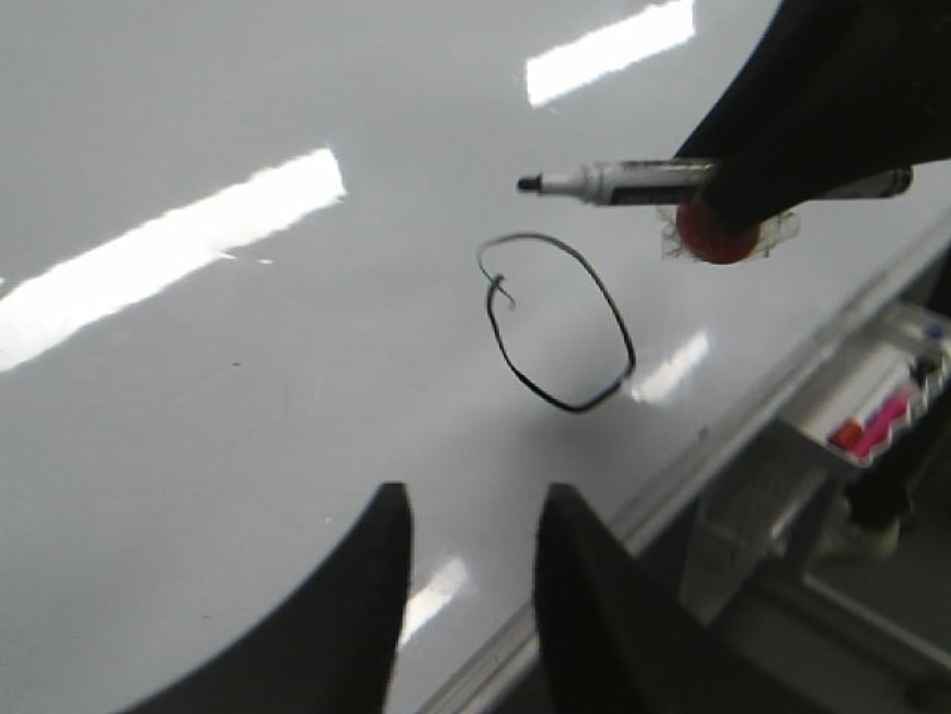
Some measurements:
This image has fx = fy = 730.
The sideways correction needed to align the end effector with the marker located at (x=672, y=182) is six centimetres to the right.
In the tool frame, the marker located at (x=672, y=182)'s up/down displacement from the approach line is three centimetres up.
